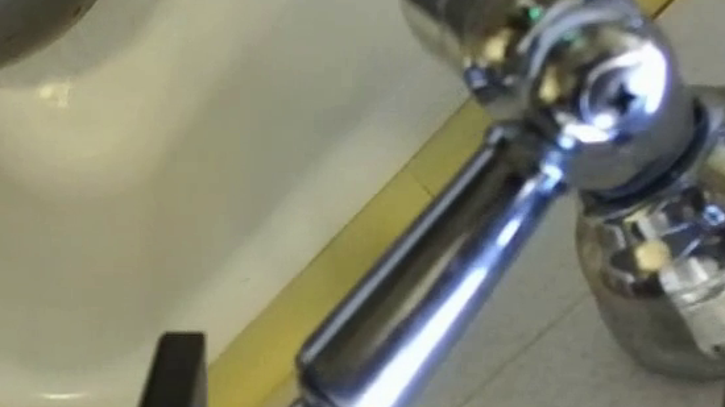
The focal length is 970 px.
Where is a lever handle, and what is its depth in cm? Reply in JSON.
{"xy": [392, 331], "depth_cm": 14.6}
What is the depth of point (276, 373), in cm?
39.0
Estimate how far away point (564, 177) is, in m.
0.142
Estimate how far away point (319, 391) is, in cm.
14.8
